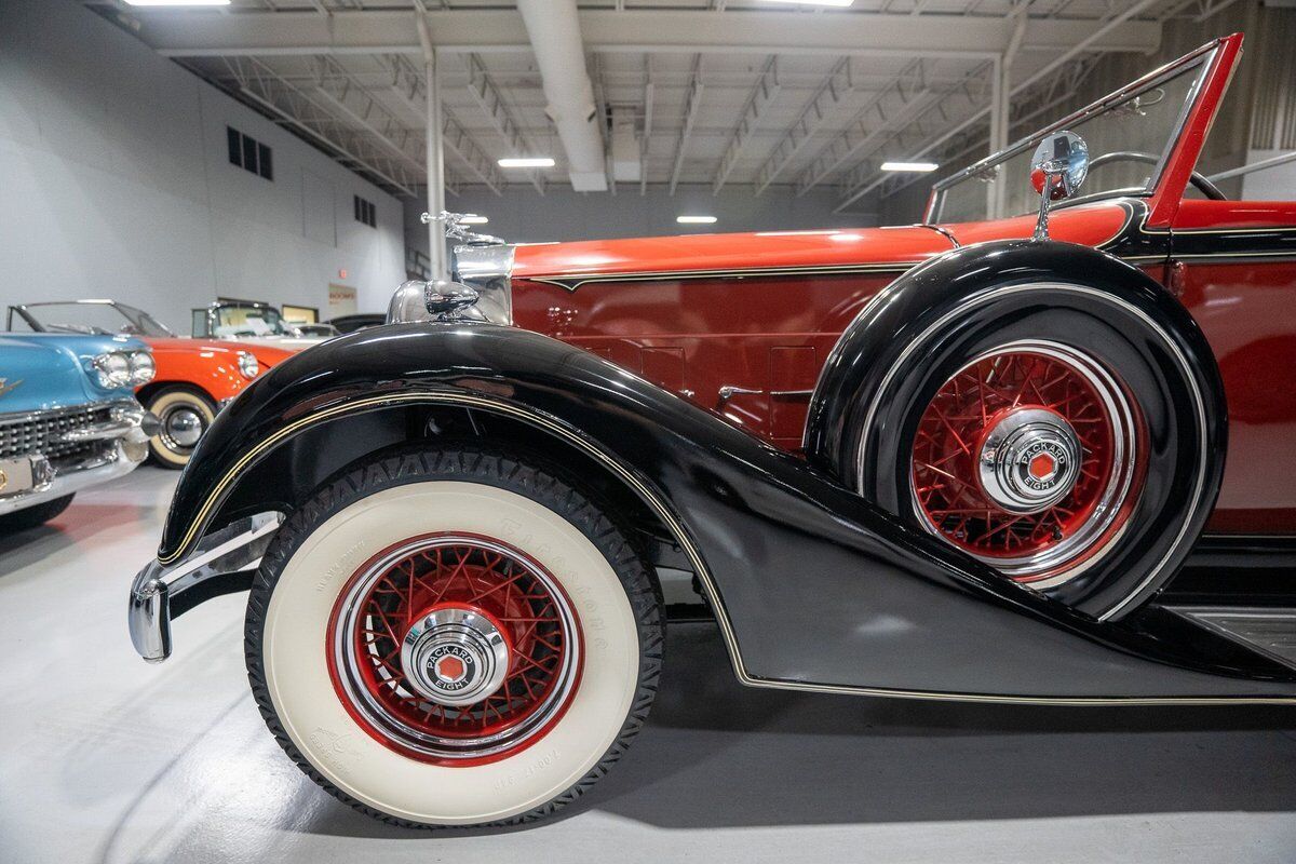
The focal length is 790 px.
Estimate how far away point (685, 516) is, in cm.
118.4
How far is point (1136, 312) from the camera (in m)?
1.335
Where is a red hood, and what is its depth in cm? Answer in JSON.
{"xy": [804, 247], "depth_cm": 173.2}
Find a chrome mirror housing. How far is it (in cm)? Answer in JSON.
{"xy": [1057, 173], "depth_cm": 143.0}
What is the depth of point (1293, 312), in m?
1.561
